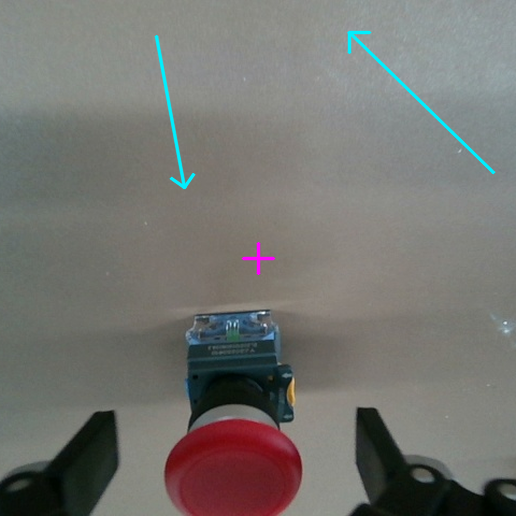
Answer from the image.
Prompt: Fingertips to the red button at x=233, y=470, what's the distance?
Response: 5.2 centimetres

